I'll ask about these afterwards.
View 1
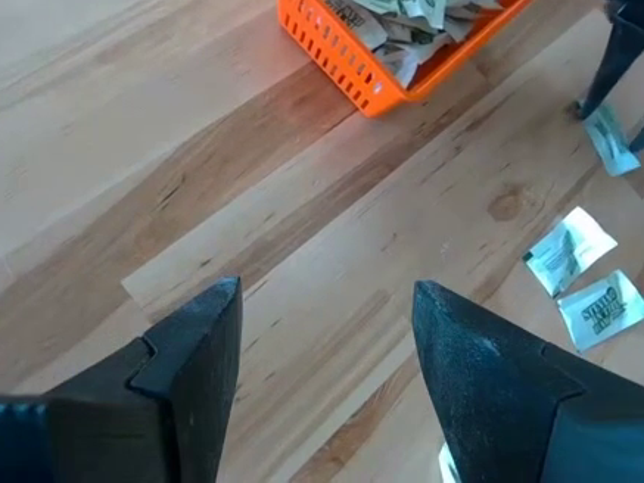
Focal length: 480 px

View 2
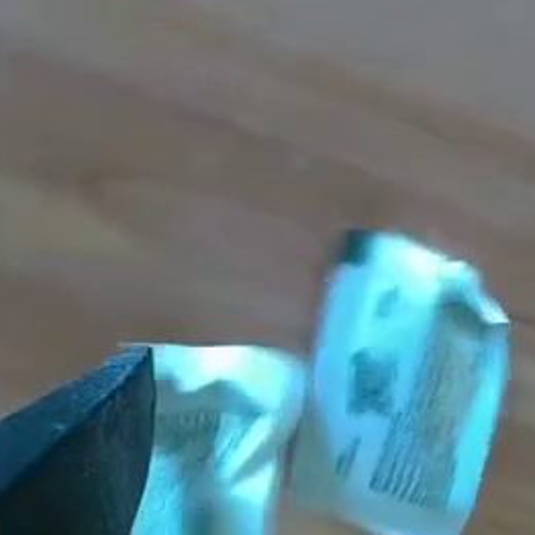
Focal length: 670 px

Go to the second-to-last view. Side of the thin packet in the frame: right.
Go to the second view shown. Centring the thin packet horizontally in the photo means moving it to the left.
